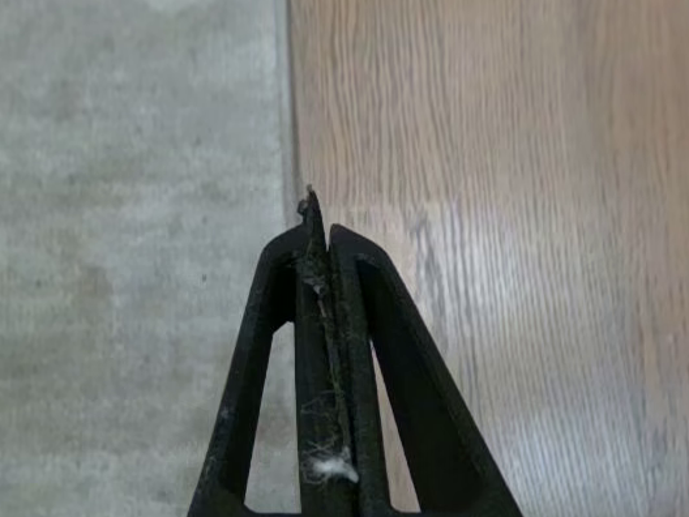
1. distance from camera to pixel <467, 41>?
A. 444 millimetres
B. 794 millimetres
B
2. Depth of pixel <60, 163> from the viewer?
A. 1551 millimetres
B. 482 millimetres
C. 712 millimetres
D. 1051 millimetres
C
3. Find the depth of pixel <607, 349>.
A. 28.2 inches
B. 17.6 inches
A
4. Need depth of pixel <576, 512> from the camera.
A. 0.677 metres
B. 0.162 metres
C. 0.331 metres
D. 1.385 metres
A
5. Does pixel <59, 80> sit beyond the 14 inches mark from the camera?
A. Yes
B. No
A
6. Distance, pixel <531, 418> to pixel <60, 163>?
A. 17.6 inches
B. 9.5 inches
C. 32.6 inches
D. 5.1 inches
A
